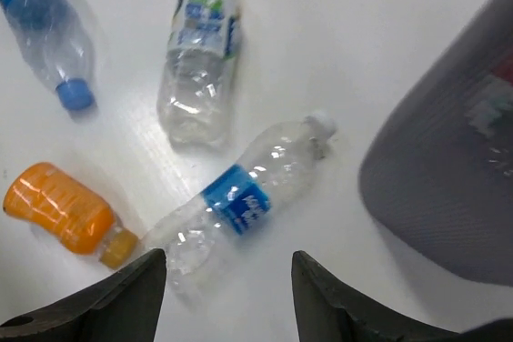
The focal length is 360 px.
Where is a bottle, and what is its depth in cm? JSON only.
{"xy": [44, 196], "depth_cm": 31.4}
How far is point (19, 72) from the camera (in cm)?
39.6
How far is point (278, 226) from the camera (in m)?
0.38
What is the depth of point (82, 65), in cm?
39.1
